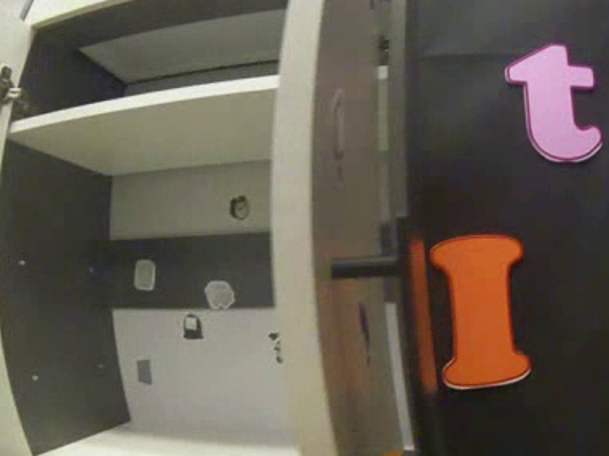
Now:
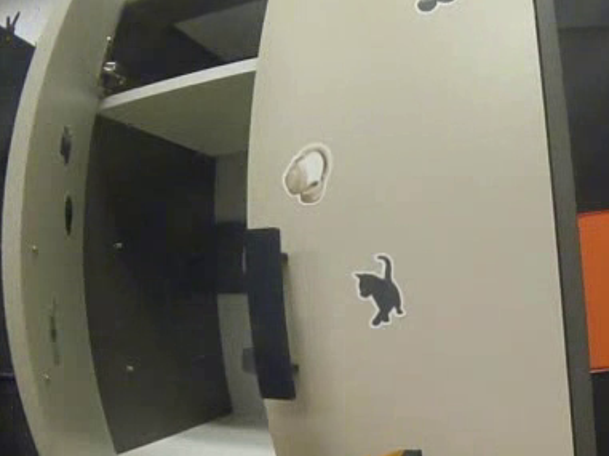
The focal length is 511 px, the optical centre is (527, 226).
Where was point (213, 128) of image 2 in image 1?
[117, 150]
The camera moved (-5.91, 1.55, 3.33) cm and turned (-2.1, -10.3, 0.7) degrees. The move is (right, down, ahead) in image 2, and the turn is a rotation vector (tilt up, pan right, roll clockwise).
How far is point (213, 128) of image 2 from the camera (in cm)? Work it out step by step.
In image 1: (117, 150)
Lens distortion: too large to triangulate
Estimated depth ≈ 57.6 cm
